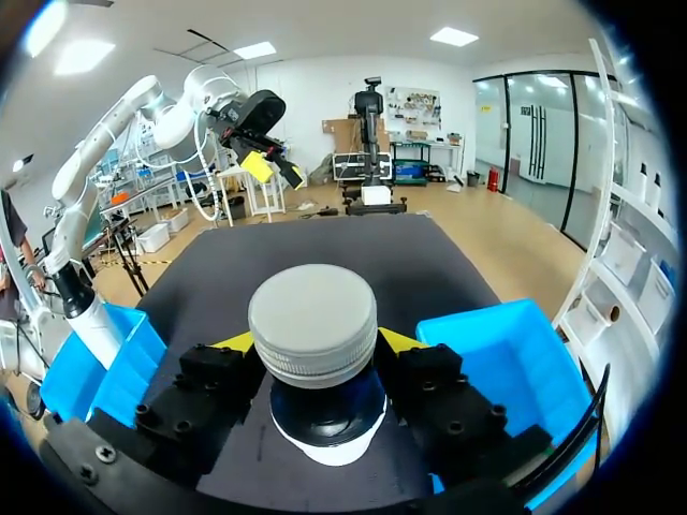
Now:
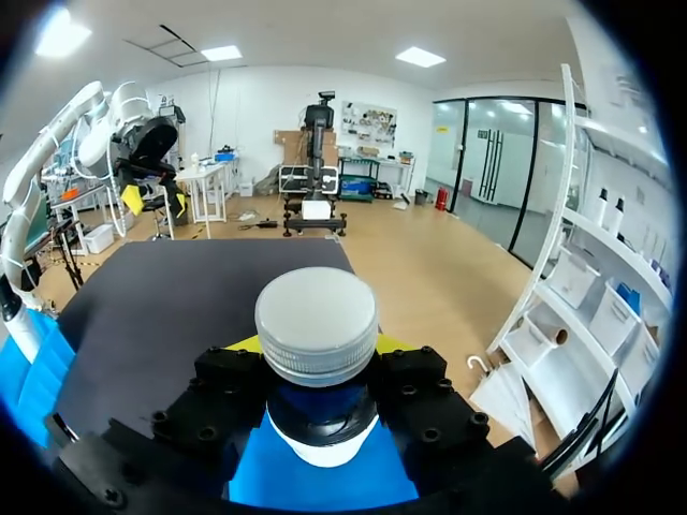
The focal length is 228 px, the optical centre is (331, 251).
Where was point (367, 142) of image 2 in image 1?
[415, 125]
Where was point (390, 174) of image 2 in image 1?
[441, 156]
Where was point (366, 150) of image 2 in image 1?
[415, 134]
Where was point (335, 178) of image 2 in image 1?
[388, 163]
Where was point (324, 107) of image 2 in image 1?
[373, 93]
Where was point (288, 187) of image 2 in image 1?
[344, 175]
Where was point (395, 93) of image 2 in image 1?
[435, 75]
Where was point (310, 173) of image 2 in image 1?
[367, 159]
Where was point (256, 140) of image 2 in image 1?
[304, 131]
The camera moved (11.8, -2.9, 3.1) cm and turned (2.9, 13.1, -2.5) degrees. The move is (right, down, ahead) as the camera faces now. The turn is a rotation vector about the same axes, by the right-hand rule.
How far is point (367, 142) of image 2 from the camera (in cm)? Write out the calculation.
Same point in image 1: (415, 125)
Lens distortion: too large to triangulate
Estimated depth ≈ 402.2 cm
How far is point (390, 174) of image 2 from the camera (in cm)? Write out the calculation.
Same point in image 1: (441, 156)
Lens distortion: too large to triangulate
Estimated depth ≈ 438.5 cm
